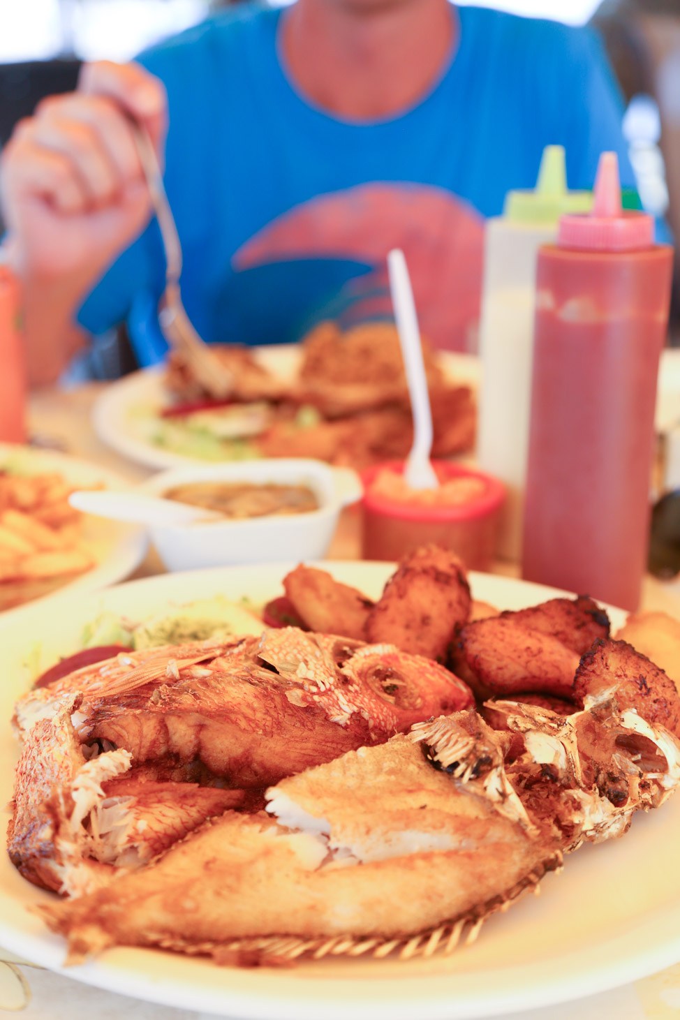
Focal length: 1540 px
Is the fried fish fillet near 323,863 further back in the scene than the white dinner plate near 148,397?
No
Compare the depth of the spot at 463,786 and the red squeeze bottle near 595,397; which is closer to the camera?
I'd say the spot at 463,786.
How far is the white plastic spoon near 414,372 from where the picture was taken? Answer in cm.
About 73.5 cm.
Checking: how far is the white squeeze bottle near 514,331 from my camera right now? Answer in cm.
Maybe 73.1 cm.
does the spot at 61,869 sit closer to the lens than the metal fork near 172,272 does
Yes
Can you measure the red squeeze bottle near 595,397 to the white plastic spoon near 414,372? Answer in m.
Just about 0.109 m.
